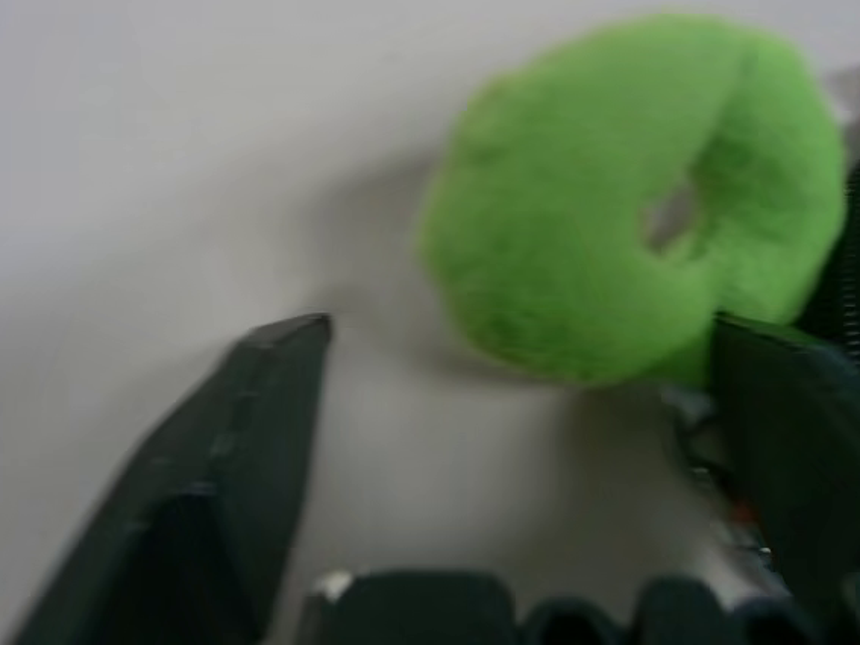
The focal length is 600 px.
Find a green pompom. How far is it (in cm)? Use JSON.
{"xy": [543, 264], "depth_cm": 8.1}
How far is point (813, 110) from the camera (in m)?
0.10
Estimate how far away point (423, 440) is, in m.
0.10
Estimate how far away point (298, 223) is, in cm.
11.1
